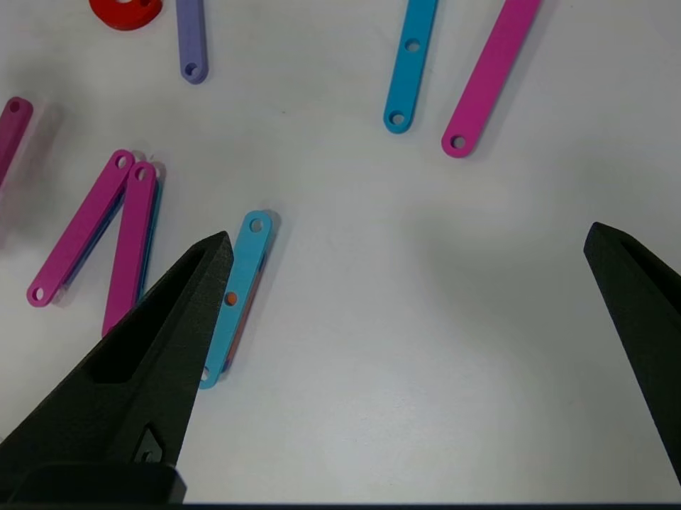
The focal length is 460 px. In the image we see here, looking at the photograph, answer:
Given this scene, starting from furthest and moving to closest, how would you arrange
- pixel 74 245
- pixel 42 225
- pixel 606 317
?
pixel 42 225 > pixel 74 245 > pixel 606 317

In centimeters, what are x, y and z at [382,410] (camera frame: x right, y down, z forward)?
(2.6, 9.4, 27.6)

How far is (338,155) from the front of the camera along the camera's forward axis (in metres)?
0.309

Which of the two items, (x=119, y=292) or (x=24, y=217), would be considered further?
(x=24, y=217)

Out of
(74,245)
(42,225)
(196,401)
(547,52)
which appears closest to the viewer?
(547,52)

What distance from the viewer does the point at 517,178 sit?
0.275 m

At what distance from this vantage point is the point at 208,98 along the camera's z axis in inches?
13.51

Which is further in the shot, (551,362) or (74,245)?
(74,245)

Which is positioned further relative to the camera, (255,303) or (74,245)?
(74,245)

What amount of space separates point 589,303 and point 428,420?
115mm

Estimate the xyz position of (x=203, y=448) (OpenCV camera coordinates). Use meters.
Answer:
(-0.088, 0.126, 0.303)

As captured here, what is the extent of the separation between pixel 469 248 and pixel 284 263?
0.119 meters

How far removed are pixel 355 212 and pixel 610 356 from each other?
6.81 inches

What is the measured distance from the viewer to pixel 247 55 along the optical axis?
1.113ft

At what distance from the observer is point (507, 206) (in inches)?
10.80

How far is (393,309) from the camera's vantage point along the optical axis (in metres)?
0.284

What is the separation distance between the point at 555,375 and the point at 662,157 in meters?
0.141

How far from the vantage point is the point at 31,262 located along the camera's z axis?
14.34 inches

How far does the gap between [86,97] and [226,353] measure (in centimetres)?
23.6

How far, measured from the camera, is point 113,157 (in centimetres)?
34.3

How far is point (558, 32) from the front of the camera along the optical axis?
0.923 feet

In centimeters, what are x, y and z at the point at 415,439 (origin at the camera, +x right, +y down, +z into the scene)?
(4.4, 10.9, 26.8)

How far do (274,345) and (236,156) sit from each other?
0.134m
